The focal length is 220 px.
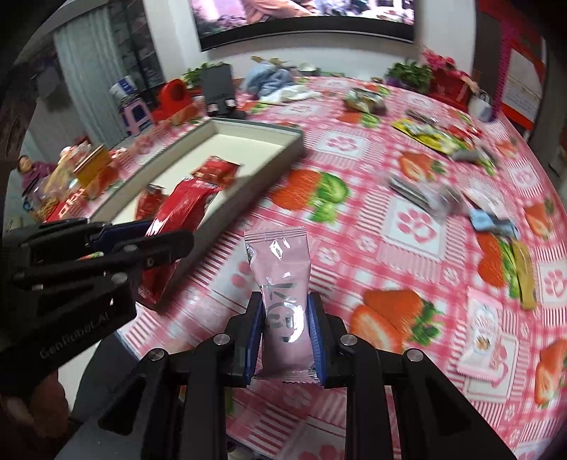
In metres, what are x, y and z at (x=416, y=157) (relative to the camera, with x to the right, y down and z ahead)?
(0.200, -0.130, 0.275)

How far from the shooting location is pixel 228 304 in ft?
0.595

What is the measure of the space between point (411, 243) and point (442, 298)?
0.065 metres

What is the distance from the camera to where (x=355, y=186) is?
248 millimetres

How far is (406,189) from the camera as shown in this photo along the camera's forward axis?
22.1 cm

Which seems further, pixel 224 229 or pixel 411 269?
pixel 224 229

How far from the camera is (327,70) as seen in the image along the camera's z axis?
129.3 cm

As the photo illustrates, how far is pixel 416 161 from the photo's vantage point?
27.0cm

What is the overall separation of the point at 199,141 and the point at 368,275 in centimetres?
36.6

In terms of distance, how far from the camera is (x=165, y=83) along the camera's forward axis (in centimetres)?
173.7

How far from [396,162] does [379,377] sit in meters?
0.297

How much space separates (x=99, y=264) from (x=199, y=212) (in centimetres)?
7.8

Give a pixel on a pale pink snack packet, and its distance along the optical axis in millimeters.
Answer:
(280, 280), 119 millimeters

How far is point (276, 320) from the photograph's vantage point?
0.107 metres

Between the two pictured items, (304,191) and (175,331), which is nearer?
(175,331)

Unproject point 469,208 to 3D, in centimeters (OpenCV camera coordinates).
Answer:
(22.2, -4.1, 19.4)

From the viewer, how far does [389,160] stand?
0.903ft

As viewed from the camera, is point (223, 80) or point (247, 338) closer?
point (247, 338)
